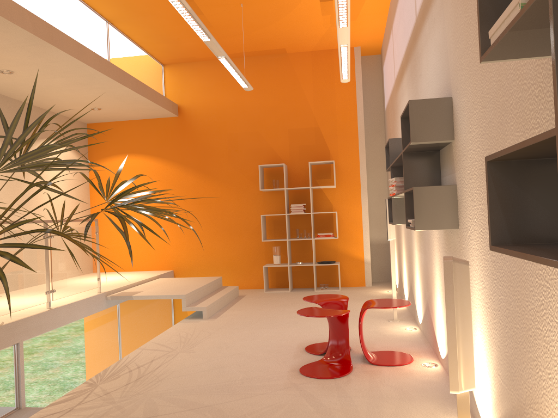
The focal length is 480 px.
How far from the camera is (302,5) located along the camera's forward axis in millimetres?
6154

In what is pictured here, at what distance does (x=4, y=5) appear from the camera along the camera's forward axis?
160 inches

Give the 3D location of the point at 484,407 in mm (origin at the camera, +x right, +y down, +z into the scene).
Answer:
(1055, 1022, 2485)

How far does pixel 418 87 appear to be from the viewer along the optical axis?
164 inches

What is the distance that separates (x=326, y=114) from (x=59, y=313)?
193 inches

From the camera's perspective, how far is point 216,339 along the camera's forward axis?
186 inches

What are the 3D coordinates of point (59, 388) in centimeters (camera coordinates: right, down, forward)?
(-226, 185, 497)

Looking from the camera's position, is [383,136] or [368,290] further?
[383,136]

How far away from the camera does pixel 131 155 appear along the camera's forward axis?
27.2 feet

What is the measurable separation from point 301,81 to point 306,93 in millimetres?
223

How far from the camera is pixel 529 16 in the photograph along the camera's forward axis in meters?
1.04

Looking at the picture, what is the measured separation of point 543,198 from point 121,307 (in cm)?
593

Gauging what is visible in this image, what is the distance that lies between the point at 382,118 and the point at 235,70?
365cm

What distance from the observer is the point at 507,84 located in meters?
1.90

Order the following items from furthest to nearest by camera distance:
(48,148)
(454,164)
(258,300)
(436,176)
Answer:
(258,300)
(436,176)
(454,164)
(48,148)

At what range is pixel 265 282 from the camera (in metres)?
7.62

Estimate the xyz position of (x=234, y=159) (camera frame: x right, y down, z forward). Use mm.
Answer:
(-747, -820, 8033)

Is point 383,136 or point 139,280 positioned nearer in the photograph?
point 139,280

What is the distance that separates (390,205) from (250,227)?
11.6 feet

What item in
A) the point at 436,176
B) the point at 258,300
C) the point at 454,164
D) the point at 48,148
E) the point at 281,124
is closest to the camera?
the point at 48,148

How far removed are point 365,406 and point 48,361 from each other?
3405 millimetres

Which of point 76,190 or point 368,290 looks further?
point 76,190

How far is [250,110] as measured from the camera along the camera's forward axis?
8.00 metres
